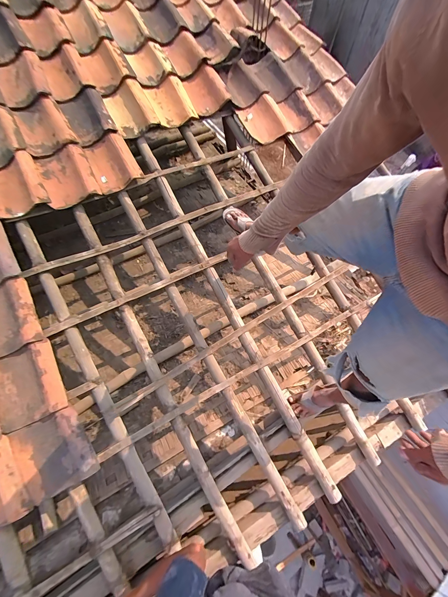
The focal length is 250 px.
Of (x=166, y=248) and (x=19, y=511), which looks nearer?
(x=19, y=511)

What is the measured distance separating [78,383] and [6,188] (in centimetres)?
92.0

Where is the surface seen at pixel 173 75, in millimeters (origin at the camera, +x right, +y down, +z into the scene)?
(-250, -1100, 1224)

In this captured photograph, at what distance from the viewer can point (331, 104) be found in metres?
1.403

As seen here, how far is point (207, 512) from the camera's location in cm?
109.2

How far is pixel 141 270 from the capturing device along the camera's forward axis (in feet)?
5.355

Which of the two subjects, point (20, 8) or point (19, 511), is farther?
point (20, 8)

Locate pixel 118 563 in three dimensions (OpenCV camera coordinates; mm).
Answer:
(-356, 895, 841)

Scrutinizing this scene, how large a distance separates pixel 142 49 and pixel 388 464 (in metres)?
2.999

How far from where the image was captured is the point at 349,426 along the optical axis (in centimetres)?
110.5

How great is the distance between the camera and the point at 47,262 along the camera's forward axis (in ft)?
3.291

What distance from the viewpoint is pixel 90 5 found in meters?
1.169

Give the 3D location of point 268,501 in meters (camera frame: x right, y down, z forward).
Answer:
(0.186, 0.842, 1.033)

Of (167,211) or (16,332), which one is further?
(167,211)

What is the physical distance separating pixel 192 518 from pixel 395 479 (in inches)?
66.15

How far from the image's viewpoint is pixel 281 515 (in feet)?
3.240

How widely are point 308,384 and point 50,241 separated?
1783 mm

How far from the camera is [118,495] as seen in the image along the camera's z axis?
3.487 feet

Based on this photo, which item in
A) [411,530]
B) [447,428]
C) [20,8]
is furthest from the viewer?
[411,530]

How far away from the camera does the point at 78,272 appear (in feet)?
5.060

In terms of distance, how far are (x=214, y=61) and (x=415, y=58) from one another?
1.521m

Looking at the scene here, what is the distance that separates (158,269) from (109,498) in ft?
3.314

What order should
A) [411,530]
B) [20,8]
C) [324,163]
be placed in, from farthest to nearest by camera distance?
1. [411,530]
2. [20,8]
3. [324,163]
